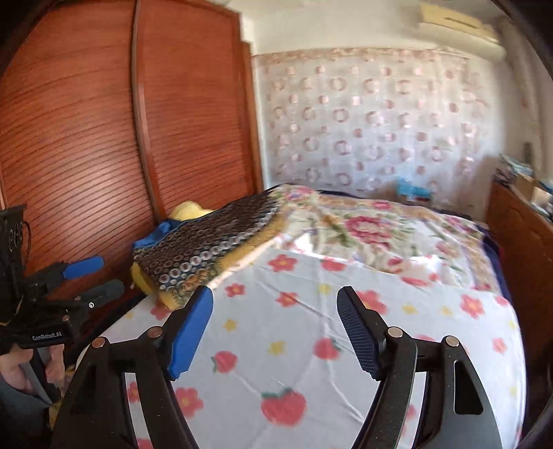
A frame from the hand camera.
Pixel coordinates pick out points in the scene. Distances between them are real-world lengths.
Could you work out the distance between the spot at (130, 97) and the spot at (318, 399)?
The direct distance between the spot at (130, 97) and the spot at (318, 399) works out to 107.2 centimeters.

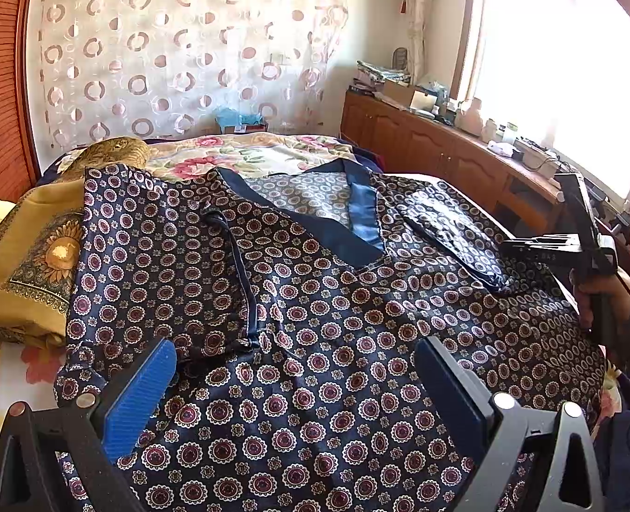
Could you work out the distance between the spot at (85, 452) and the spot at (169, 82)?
The direct distance between the spot at (85, 452) and the spot at (169, 82) works out to 200.9 centimeters.

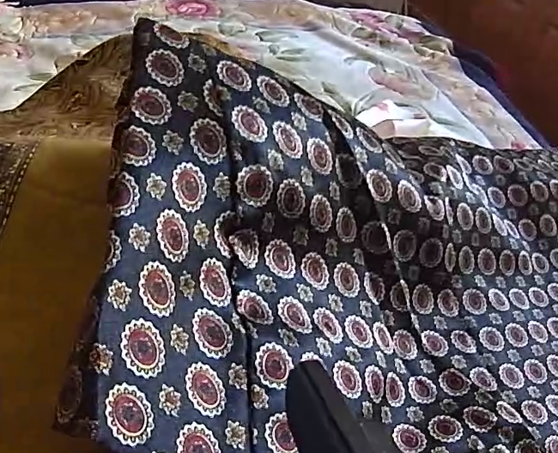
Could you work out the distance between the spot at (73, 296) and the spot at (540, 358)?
The direct distance between the spot at (73, 296) and the spot at (540, 358) works out to 23.3 centimeters.

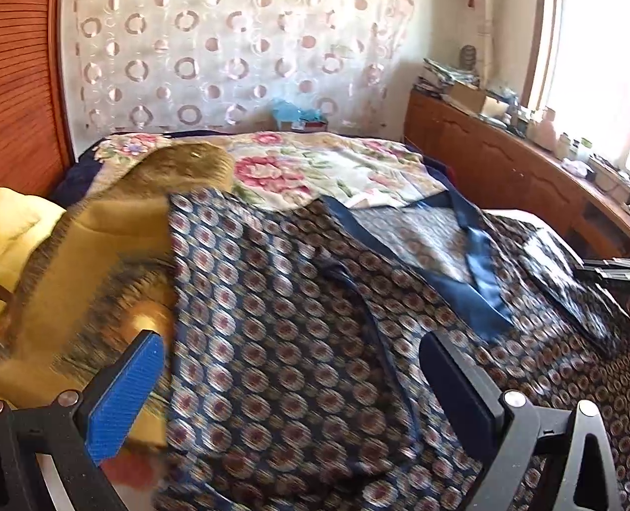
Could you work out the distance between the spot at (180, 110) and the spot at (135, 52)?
The direct distance between the spot at (180, 110) and the spot at (135, 52) works out to 49.0 centimeters.

